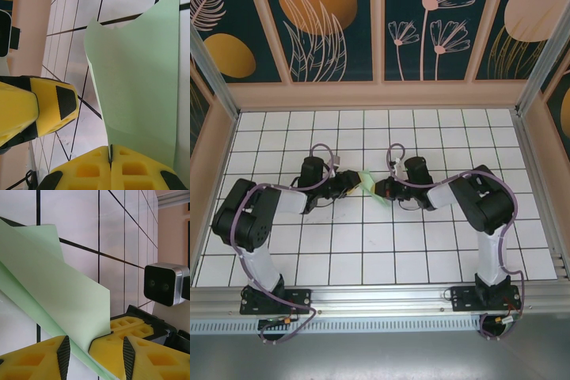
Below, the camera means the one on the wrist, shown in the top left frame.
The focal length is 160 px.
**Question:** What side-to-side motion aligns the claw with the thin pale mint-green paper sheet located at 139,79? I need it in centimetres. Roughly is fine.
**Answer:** 2 centimetres right

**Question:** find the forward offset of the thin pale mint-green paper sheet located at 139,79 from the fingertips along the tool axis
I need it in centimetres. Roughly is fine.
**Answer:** 4 centimetres

